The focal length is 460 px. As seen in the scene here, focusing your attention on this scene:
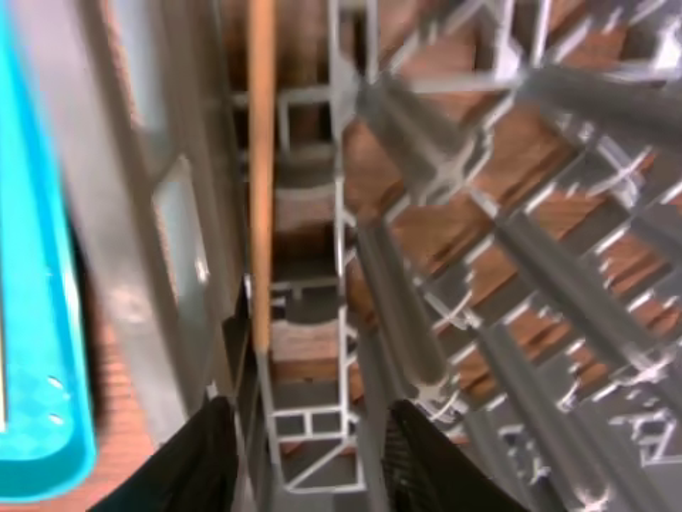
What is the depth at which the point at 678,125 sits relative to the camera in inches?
3.75

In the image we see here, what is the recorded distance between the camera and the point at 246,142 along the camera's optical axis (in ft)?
0.495

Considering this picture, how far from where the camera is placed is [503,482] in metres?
0.200

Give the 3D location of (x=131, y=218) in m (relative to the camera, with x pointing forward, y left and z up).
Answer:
(0.072, 0.034, 0.006)

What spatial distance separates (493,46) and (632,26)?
1.91 inches

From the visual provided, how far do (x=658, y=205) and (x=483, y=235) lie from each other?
61 mm

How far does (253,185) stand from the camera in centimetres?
14.5

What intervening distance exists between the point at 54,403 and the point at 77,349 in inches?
2.06

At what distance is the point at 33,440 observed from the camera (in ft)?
0.739

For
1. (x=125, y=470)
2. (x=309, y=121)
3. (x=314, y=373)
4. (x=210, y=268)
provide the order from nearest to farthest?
(x=210, y=268), (x=309, y=121), (x=314, y=373), (x=125, y=470)

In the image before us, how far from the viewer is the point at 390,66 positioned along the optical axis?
0.147 m

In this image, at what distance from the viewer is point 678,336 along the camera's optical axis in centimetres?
22.0

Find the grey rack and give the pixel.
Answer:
[469,285]

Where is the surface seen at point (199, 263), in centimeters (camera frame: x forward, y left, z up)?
(11.4, 3.6, -0.2)

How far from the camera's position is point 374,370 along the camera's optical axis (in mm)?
178

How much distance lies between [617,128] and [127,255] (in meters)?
0.111

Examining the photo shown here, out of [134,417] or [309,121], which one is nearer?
[309,121]

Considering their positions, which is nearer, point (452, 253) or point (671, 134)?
point (671, 134)
